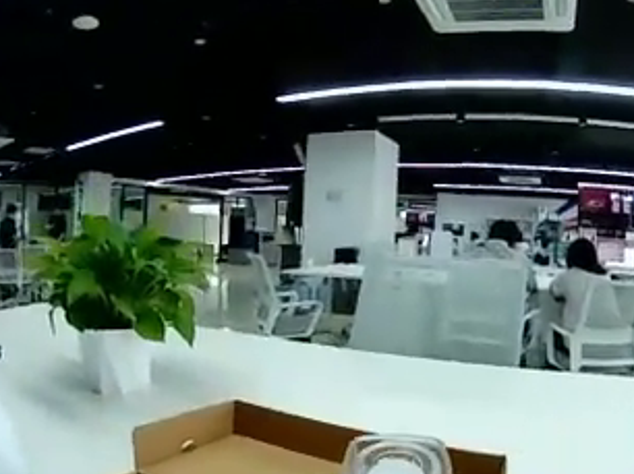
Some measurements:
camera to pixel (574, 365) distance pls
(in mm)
1978 mm.
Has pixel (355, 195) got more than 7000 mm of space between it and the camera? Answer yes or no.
No.
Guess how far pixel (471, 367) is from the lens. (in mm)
938 mm.
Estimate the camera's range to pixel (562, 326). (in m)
2.199 m.
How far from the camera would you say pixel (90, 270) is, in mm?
685 mm.
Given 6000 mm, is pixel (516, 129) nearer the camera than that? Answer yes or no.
Yes.
